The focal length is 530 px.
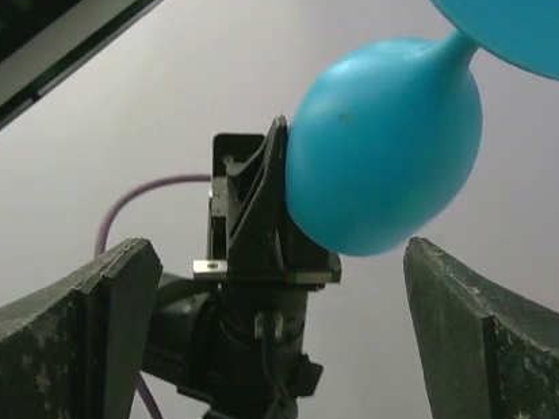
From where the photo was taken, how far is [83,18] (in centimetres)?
257.2

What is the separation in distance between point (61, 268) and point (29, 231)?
0.236 feet

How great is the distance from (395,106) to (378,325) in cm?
59.9

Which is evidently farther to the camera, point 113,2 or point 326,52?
point 113,2

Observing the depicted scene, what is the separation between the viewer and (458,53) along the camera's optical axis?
164 mm

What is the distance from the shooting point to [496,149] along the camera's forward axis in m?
0.730

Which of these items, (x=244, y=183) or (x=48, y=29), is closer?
(x=244, y=183)

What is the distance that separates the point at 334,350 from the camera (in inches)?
29.17

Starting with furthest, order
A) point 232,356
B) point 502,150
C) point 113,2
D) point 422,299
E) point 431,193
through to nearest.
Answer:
point 113,2 > point 502,150 > point 232,356 > point 431,193 > point 422,299

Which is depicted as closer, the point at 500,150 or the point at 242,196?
the point at 242,196

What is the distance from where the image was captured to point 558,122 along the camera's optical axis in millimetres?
725

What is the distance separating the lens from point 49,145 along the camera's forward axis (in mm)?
777

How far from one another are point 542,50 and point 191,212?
0.673m

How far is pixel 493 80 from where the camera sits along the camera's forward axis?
0.731 m

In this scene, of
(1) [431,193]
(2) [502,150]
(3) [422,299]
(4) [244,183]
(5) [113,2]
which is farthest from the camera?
(5) [113,2]

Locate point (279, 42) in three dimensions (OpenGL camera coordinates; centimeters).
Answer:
(0.0, 24.1, -75.3)

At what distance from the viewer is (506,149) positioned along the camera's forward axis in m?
0.729

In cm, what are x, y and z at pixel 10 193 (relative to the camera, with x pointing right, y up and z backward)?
(-39.1, 2.3, -78.0)

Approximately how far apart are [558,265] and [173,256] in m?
0.538

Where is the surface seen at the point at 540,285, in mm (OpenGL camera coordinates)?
(361, -106, -724)

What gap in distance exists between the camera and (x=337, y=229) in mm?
224

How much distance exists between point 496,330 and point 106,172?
0.747 meters

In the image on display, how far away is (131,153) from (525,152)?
1.833 feet
